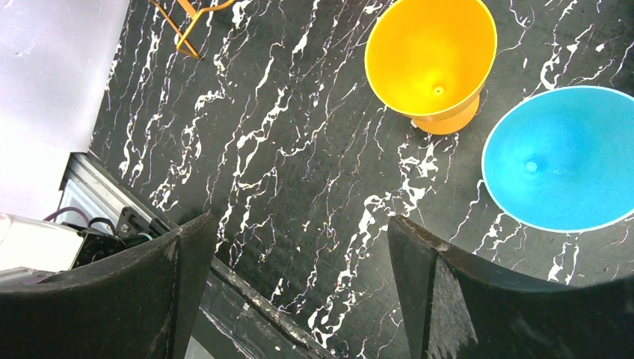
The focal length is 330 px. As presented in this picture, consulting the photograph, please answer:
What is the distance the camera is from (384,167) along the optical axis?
0.392 meters

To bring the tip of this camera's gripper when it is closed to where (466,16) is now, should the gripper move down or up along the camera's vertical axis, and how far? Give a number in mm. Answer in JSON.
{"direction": "up", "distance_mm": 131}

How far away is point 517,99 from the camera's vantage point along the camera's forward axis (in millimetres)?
330

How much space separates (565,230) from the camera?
0.179m

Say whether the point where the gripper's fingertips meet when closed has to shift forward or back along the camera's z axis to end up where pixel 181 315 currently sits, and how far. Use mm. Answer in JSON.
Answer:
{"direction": "back", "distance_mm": 39}

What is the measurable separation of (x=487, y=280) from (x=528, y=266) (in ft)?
1.050

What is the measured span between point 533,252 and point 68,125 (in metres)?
0.802

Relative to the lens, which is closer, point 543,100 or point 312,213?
point 543,100

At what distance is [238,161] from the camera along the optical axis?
489 millimetres

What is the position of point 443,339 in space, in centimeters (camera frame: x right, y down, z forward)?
(3.4, 4.2, 8.6)

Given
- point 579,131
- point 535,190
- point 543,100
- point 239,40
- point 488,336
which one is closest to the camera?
point 488,336

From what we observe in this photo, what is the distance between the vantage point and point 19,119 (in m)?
0.570

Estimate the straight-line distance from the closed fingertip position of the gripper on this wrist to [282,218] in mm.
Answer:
312

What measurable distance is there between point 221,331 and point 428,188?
0.387m

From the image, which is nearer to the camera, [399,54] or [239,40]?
[399,54]

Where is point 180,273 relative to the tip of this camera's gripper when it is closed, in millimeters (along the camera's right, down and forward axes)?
(-39, 13, -40)

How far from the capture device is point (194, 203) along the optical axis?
0.531 meters

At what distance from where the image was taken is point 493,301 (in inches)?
2.46

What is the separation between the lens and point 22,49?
0.527 meters

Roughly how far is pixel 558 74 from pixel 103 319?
39.8 centimetres

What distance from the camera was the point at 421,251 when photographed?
0.104m

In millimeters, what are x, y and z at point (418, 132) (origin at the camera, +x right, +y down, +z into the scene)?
(116, -59, 373)

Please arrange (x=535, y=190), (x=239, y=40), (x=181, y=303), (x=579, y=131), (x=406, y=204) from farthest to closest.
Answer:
1. (x=239, y=40)
2. (x=406, y=204)
3. (x=535, y=190)
4. (x=579, y=131)
5. (x=181, y=303)

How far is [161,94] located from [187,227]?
0.519 metres

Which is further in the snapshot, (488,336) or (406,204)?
(406,204)

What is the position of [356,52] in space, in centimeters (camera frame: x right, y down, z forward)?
(4.9, -16.2, 40.4)

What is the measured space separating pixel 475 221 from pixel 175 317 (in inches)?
12.90
